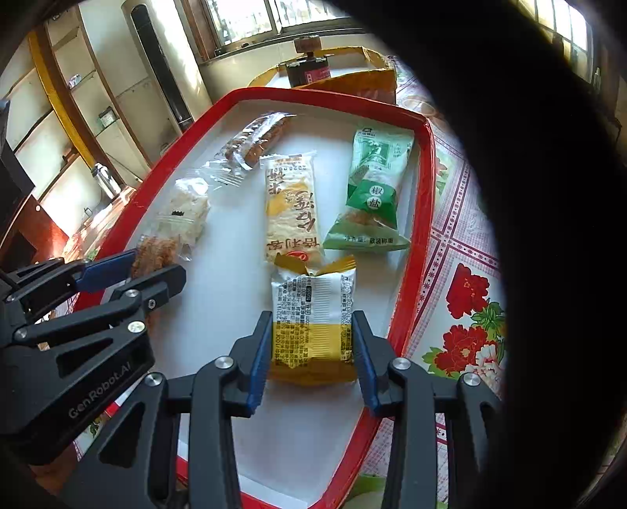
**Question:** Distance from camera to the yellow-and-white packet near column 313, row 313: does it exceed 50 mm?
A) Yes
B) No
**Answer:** A

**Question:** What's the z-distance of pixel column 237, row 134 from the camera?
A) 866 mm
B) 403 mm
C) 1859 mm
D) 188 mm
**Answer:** D

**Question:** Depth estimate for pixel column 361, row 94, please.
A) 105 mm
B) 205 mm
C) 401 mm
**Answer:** B

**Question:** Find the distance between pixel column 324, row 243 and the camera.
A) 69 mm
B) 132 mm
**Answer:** B

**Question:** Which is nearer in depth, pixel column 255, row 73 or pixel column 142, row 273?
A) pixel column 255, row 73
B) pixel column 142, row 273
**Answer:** B

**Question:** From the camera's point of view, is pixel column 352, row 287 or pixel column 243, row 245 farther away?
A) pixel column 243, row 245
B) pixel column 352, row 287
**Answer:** A

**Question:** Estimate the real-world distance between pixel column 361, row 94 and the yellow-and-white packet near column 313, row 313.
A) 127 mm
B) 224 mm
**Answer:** B

